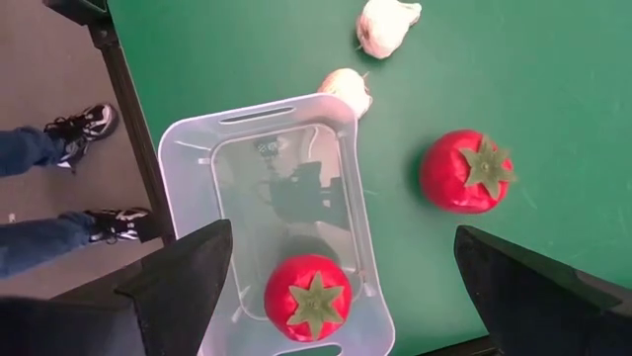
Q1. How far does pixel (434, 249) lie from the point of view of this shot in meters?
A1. 0.306 m

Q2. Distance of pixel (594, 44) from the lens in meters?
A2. 0.291 m

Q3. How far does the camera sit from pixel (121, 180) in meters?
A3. 1.178 m

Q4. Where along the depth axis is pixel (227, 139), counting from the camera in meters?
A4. 0.298 m

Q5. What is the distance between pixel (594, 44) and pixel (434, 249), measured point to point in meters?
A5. 0.238 m

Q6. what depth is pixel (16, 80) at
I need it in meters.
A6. 1.160 m

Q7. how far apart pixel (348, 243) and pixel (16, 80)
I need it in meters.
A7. 1.478 m

